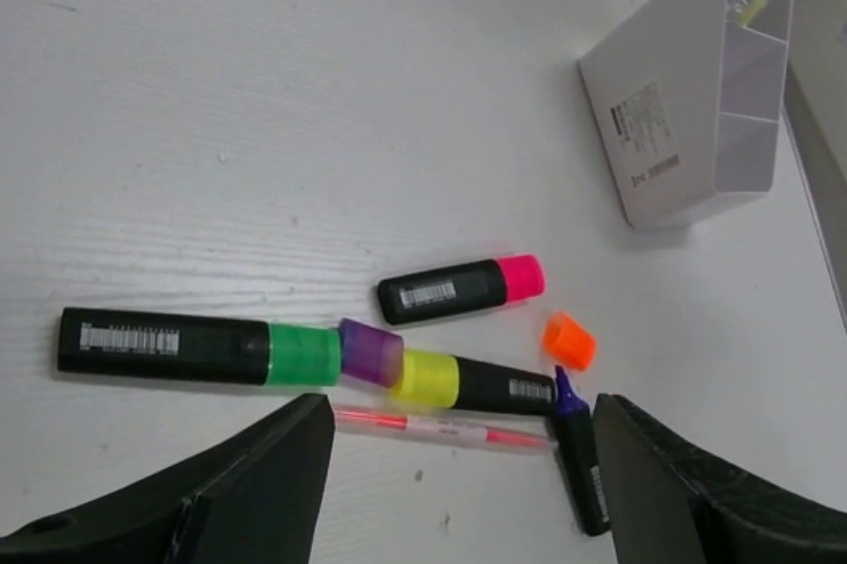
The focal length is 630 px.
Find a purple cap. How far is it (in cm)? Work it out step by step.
Position in the image: (371, 353)
Edge pixels: (342, 346), (402, 363)
Apparent span = sqrt((402 - 342)**2 + (363 - 346)**2) = 62 px
Physical span ~ 2.9 cm
Depth = focal length * physical span / apparent span = 630 * 2.9 / 62 = 29.5 cm
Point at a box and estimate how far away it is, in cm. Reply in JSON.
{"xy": [697, 90], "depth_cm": 40.2}
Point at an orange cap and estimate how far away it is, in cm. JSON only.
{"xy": [569, 341], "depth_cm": 37.7}
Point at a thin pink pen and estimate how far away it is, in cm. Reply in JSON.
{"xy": [441, 430], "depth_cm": 31.7}
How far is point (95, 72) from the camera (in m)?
0.255
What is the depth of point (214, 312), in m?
0.262
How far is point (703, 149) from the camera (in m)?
0.407
